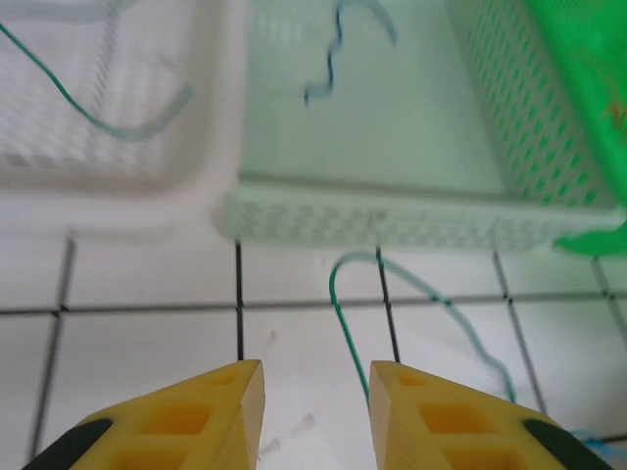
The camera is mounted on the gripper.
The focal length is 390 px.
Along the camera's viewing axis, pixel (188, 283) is 0.238 m out.
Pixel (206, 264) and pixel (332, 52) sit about 0.237 m from each other.
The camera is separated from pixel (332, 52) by 0.358 m.
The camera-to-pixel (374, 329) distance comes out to 0.254 m.
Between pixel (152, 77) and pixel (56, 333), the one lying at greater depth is pixel (152, 77).
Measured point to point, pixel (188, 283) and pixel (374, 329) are 0.122 m apart.
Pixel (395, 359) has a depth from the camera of 0.249 m.
